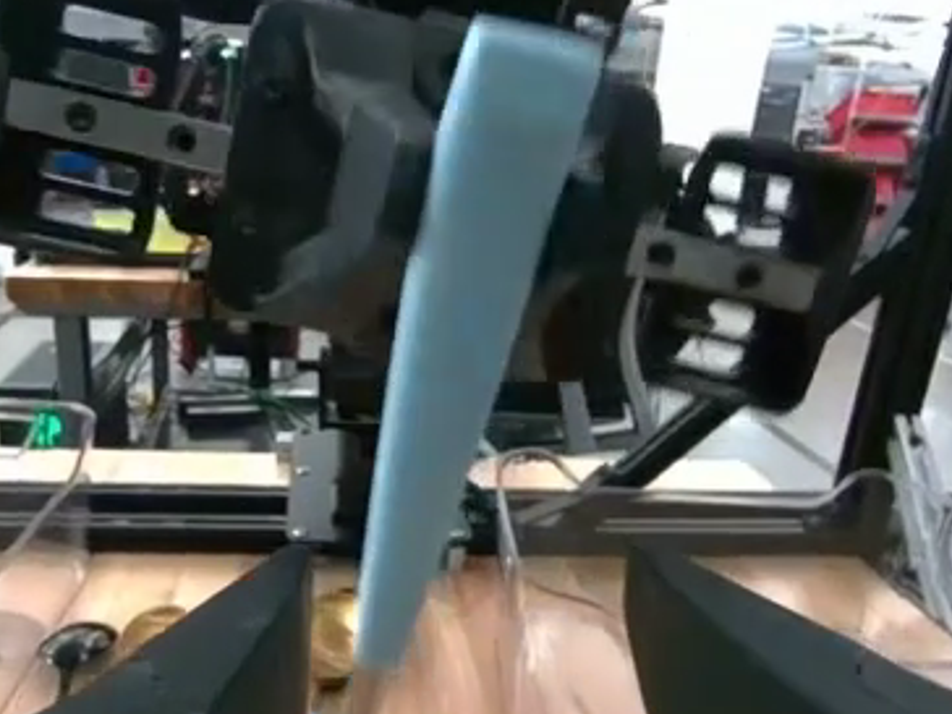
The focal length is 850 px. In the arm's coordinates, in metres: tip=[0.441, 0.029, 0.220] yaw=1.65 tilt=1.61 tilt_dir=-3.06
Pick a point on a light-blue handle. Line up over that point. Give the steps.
Light-blue handle: pixel (527, 79)
Going straight down, the gripper lands at: (478, 588)
Gap right in the picture ≈ 0.000 m
Gap up in the picture ≈ 0.000 m
Picture right, in the arm's axes = (cos(yaw), sin(yaw)) = (cos(1.65), sin(1.65)) = (-0.079, 0.997)
Picture up, in the arm's axes = (-sin(yaw), cos(yaw)) = (-0.997, -0.079)
Move = gap right · picture right + gap up · picture up = 0.000 · (-0.079, 0.997) + 0.000 · (-0.997, -0.079) = (0.000, 0.000) m
New position = tip + move = (0.441, 0.029) + (0.000, 0.000) = (0.441, 0.029) m
Distance to move = √(0.000² + 0.000²) = 0.000 m
Already lined up (within 0.02 m)? 0.000 < 0.02, so yes
